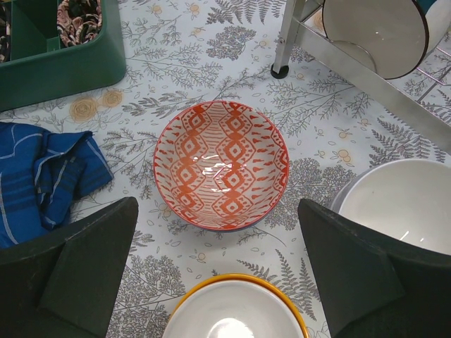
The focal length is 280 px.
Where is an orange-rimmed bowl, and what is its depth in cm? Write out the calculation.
Location: (287, 309)
Edges: (176, 305), (294, 305)
Size in the image = 294 - 176 = 118 px
True size: about 10.0 cm
Depth = focal length * true size / size in the image = 280 * 10.0 / 118 = 23.7 cm
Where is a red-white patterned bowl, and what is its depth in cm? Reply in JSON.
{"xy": [221, 158], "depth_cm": 28.7}
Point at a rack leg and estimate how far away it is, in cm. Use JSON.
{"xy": [290, 14], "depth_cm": 26.7}
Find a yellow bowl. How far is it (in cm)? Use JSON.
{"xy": [254, 279], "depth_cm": 24.4}
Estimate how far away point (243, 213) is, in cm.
25.4
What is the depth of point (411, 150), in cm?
32.1
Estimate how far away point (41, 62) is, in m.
0.30
